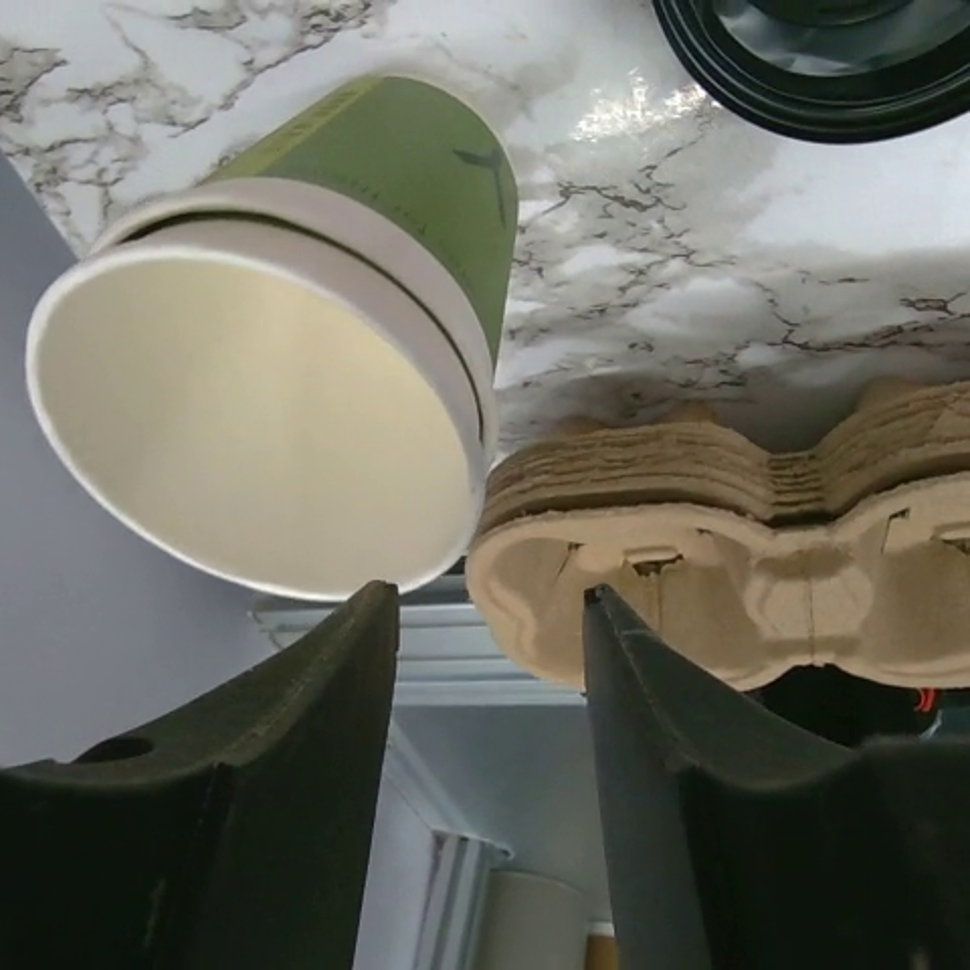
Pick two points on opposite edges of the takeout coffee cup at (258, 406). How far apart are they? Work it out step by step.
Physical size ≈ 10.6 cm
Edge pixels: (241, 583), (287, 122)
Size in the image = √((287 − 241)² + (583 − 122)²) = 463 px
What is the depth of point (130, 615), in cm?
34.5
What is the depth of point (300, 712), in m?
0.084
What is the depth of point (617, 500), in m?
0.233
